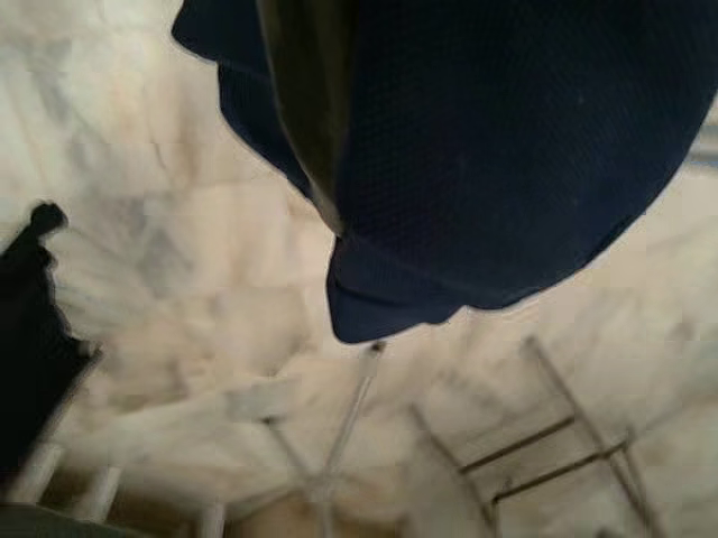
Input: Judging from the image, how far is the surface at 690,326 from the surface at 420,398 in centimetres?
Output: 77.5 cm
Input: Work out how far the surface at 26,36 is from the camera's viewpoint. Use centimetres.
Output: 69.6 cm
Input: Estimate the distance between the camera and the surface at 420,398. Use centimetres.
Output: 132.8 cm
